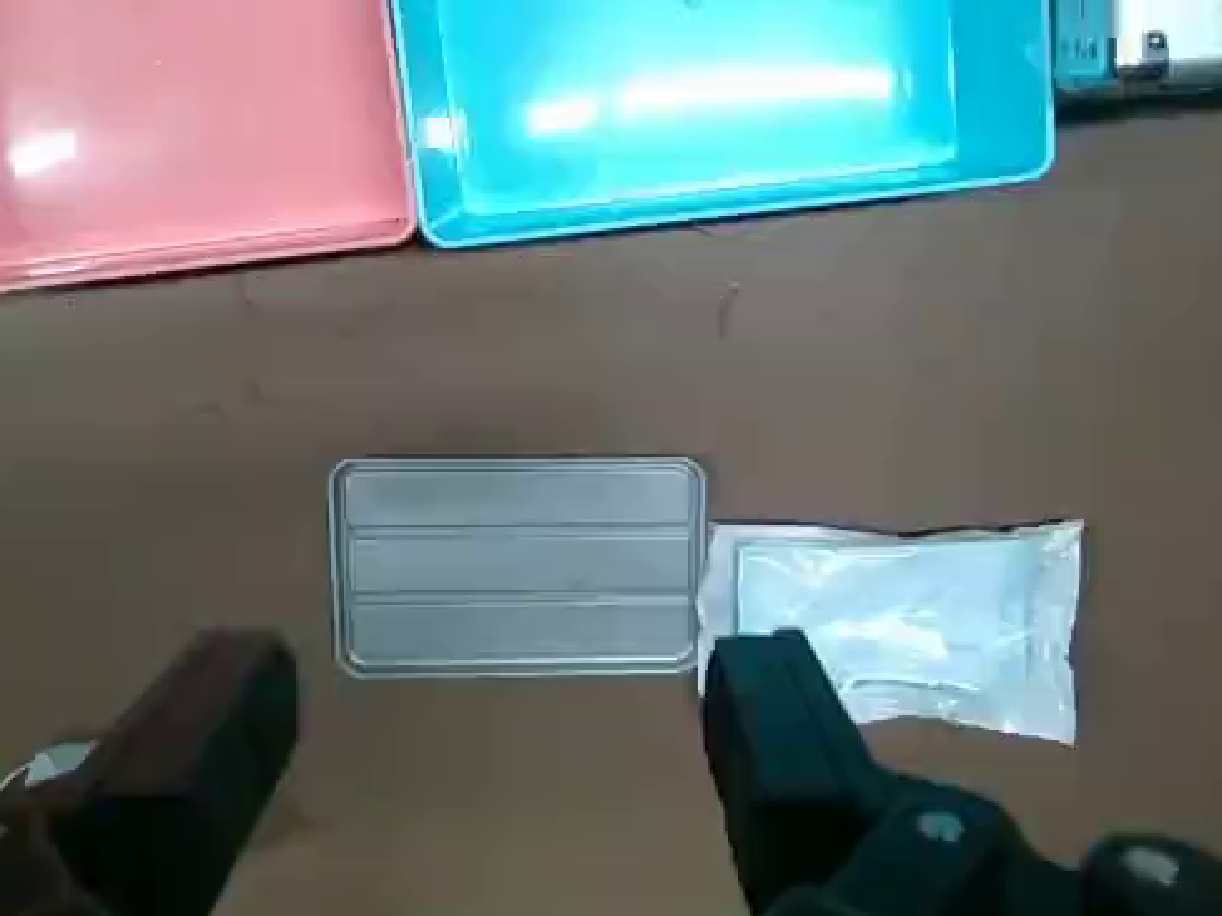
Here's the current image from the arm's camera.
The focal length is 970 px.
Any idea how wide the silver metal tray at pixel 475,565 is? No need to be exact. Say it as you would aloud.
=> Fourteen centimetres.
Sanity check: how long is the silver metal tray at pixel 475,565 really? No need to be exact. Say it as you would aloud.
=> Twenty-three centimetres.
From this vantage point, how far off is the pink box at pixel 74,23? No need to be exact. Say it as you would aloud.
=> Fifty-seven centimetres.
